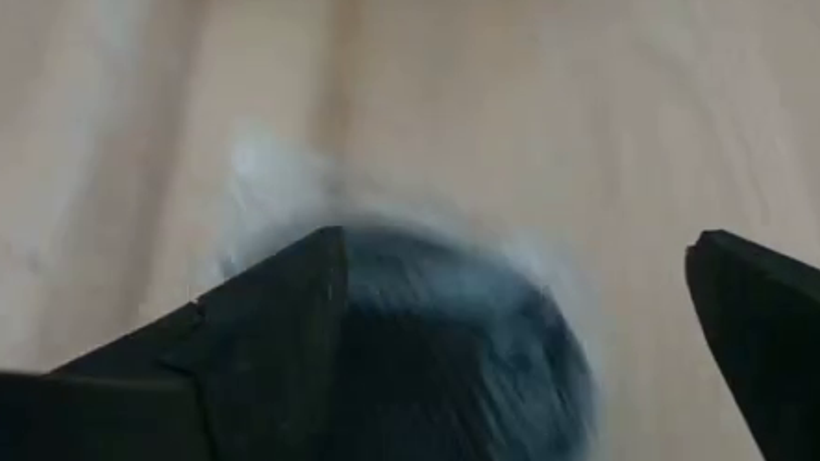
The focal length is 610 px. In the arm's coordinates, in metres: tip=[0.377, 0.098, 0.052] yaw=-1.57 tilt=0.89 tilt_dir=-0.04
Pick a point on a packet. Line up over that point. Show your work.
Packet: at (437, 339)
Going straight down, the gripper lands at: (489, 320)
Offset right in the image ≈ -0.012 m
Offset up in the image ≈ -0.005 m
Image right, in the arm's axes = (cos(yaw), sin(yaw)) = (cos(-1.57), sin(-1.57)) = (0.001, -1.000)
Image up, in the arm's axes = (-sin(yaw), cos(yaw)) = (1.000, 0.001)
Move = offset right × image right + offset up × image up = -0.012 × (0.001, -1.000) + (-0.005) × (1.000, 0.001) = (-0.005, 0.012) m
New position = tip + move = (0.377, 0.098) + (-0.005, 0.012) = (0.372, 0.110) m
Length of the move = √((-0.005)² + 0.012²) = 0.013 m
Lined up already (within 0.02 m)? 0.013 < 0.02, so yes
